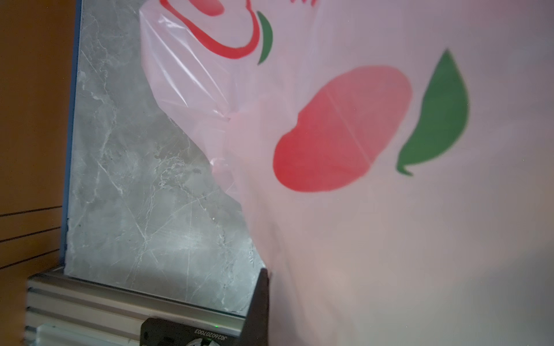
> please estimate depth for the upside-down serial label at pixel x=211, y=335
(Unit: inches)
The depth is 10.1 inches.
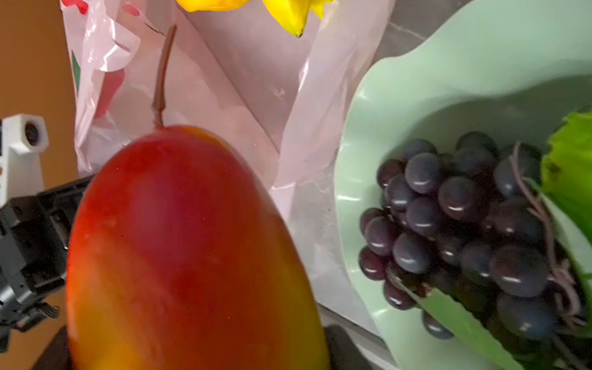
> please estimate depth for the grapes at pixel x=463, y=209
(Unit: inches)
The depth is 8.0 inches.
